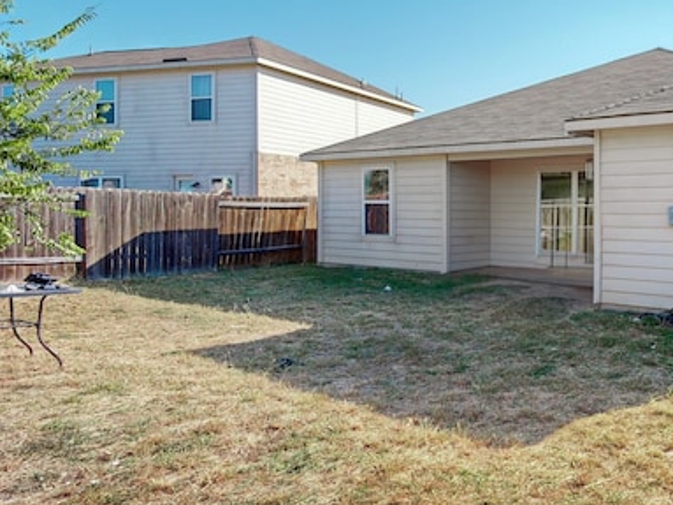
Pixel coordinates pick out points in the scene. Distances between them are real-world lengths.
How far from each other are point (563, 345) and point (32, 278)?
18.3 feet

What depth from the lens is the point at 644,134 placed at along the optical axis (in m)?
8.16

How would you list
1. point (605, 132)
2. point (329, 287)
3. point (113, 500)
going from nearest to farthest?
point (113, 500) → point (605, 132) → point (329, 287)

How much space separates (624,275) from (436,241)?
477 centimetres

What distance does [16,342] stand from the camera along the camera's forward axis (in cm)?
697

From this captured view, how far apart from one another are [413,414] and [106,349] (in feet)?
12.3

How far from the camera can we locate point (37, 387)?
5282mm

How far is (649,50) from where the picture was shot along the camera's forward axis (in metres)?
13.7

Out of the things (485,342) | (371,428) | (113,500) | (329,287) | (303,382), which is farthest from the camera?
(329,287)

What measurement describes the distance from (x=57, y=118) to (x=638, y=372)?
5624 mm

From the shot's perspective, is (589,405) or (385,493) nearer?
(385,493)

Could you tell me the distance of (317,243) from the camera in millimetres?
15901

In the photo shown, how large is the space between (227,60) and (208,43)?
360 cm

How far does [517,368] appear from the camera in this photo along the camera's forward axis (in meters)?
5.88

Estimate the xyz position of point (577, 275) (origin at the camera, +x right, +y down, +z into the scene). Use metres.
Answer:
(4.77, 0.45, 12.15)

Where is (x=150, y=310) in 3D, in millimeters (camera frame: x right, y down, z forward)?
(-2707, 848, 9230)

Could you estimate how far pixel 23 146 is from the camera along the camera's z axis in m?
4.29

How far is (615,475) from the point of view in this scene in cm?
342

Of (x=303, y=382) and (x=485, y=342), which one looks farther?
(x=485, y=342)

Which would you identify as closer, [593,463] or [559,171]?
[593,463]

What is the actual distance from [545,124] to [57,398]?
9236mm

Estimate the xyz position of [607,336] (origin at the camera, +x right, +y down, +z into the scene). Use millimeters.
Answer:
(3134, 976, 7088)

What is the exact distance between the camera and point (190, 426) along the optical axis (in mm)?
4289
